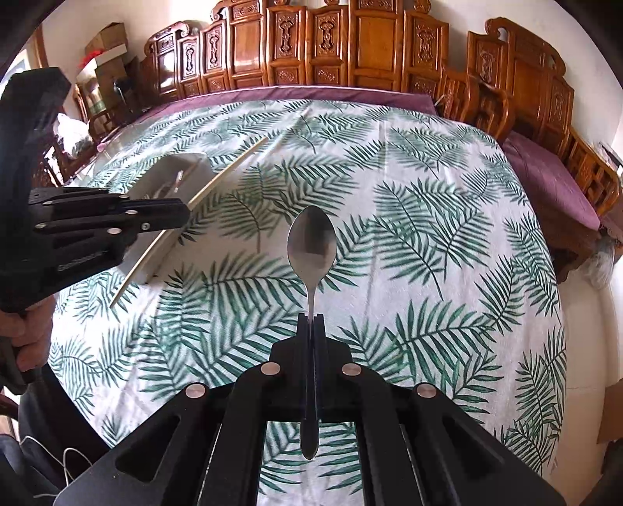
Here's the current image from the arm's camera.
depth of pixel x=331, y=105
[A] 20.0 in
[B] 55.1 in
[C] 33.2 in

[A] 20.0 in

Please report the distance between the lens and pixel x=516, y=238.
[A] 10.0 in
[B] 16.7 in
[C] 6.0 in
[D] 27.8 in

[A] 10.0 in

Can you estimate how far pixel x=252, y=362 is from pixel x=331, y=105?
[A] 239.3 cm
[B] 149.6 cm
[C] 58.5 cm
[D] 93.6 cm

[C] 58.5 cm

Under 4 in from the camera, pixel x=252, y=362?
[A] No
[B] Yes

[A] No

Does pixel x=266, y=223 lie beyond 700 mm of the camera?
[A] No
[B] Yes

[A] No

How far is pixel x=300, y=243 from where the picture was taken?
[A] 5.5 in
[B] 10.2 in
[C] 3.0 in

[A] 5.5 in

